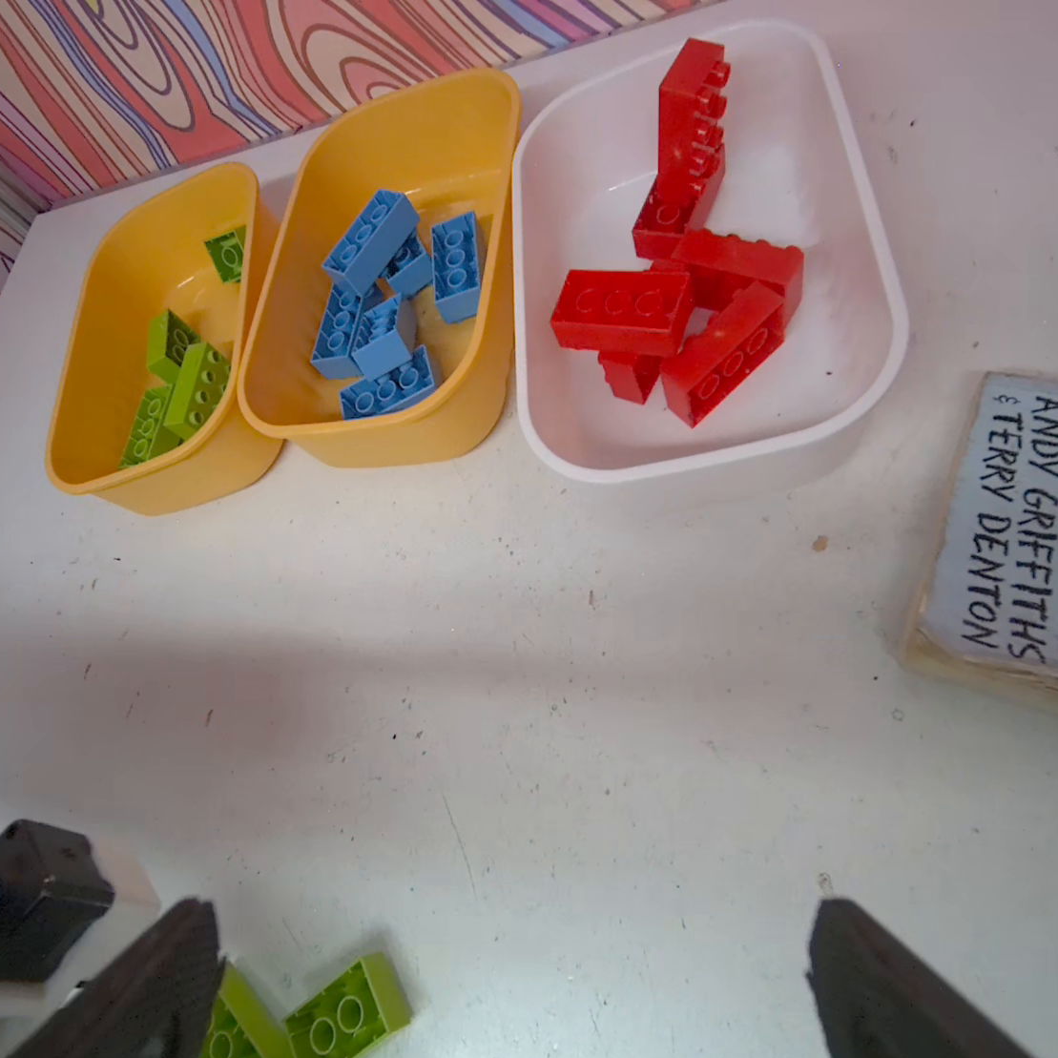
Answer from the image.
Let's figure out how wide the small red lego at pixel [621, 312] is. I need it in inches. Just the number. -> 1.6
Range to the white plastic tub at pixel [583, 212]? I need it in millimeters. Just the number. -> 409
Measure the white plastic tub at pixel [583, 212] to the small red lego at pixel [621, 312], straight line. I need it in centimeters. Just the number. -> 13.5
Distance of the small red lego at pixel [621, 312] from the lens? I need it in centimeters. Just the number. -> 31.3
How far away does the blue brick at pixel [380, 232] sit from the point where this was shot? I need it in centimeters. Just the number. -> 41.1
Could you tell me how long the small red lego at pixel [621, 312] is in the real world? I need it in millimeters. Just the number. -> 69
